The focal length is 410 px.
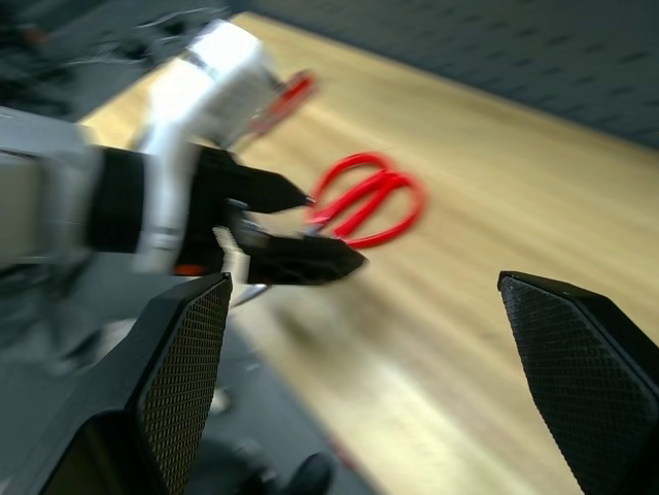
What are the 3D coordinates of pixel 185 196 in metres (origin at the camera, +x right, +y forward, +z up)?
(-0.062, 0.183, 0.023)

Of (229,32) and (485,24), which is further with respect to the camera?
(485,24)

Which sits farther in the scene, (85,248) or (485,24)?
(485,24)

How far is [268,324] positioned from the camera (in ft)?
0.92

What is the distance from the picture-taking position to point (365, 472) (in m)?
0.22

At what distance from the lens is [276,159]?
374mm

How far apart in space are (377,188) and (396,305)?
0.338 ft

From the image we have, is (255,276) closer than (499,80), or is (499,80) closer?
(255,276)

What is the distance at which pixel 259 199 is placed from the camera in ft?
0.86

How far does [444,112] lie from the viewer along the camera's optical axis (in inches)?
13.82

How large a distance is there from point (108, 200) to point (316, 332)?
153 mm

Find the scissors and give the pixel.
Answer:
[366,201]

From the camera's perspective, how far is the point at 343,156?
35.4 centimetres

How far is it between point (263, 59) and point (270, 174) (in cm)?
10.4

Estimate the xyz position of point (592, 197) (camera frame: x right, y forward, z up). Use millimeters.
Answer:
(184, 275, 34)

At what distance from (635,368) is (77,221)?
18.4 centimetres

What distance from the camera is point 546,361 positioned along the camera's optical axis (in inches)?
3.28

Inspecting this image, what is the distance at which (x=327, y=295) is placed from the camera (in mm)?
283
